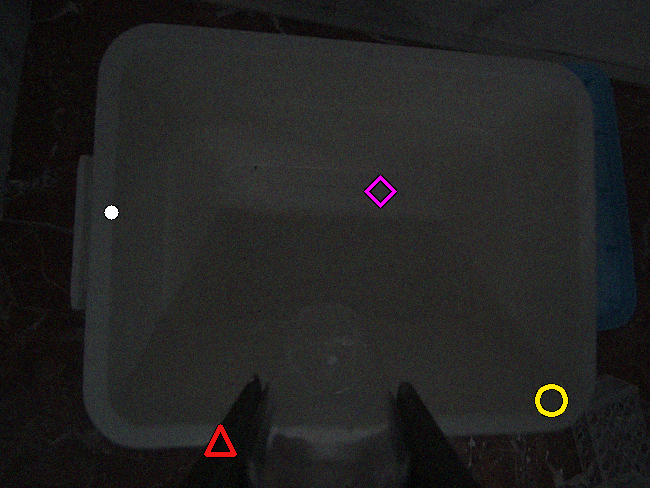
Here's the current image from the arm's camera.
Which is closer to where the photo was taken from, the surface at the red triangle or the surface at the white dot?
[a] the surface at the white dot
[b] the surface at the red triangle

b

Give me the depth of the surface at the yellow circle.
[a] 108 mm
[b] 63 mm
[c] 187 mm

c

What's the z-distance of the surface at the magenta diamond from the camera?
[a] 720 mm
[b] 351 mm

b

